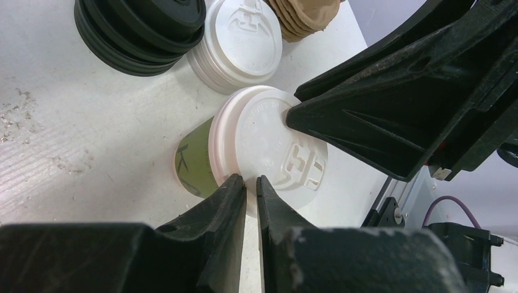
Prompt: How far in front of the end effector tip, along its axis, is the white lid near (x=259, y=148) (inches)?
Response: 0.8 inches

